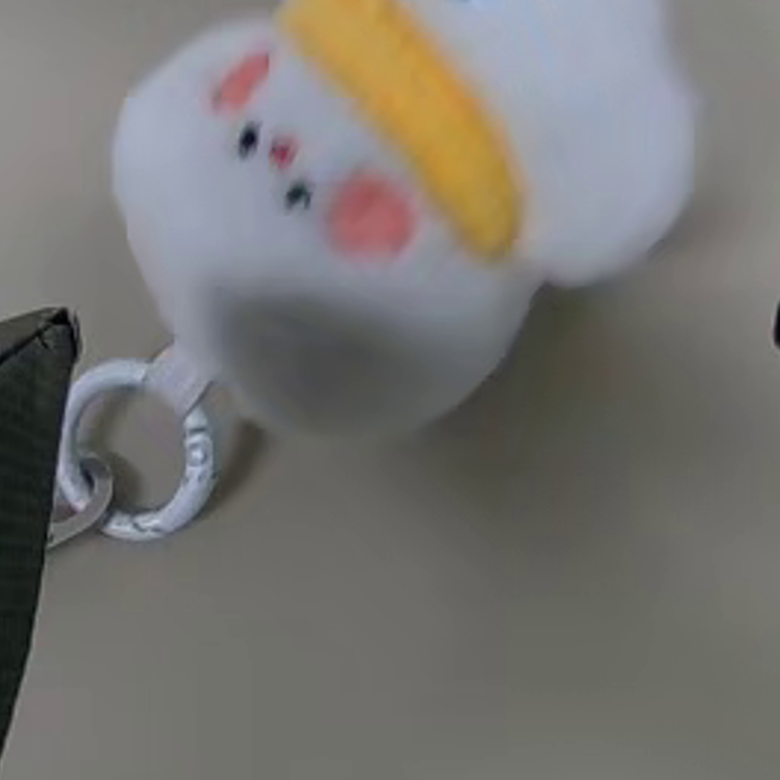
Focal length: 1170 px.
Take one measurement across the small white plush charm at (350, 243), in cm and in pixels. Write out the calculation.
True size ≈ 5.2 cm
Edges: (189, 43), (469, 390)
Apparent size = √((469 − 189)² + (390 − 43)²) = 446 px
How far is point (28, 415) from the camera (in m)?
0.092
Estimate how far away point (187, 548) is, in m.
0.148
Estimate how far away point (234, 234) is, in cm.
12.7
